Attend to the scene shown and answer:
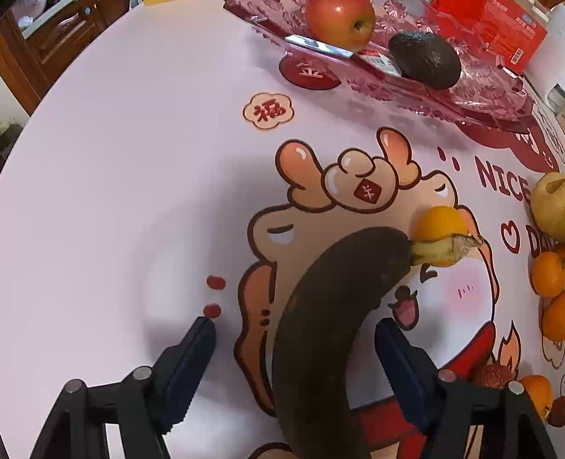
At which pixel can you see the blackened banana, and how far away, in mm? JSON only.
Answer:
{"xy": [328, 340], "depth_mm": 92}

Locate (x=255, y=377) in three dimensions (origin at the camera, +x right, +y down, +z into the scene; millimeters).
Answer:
(-14, 70, 111)

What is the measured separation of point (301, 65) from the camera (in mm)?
195

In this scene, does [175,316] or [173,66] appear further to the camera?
[173,66]

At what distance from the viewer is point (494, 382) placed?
9.4 centimetres

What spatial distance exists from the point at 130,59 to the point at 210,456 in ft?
1.107

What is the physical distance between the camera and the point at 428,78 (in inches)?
6.67

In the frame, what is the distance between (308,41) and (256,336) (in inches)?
5.66

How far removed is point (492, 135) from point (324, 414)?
0.293 meters

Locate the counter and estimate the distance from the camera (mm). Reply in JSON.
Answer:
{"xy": [123, 179], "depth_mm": 145}

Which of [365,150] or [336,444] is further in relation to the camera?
[365,150]

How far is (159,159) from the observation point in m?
0.151

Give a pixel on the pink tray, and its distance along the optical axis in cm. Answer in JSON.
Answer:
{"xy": [489, 93], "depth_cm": 15.9}

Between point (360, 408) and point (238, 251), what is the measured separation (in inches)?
4.15

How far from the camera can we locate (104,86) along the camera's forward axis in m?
0.181

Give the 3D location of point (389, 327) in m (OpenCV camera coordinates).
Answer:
(0.044, 0.040, 0.097)

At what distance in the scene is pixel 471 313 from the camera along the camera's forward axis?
129 millimetres

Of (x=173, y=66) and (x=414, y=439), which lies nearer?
(x=414, y=439)

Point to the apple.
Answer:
(340, 17)

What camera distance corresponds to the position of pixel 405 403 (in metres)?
0.067

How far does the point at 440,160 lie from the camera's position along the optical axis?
170 mm
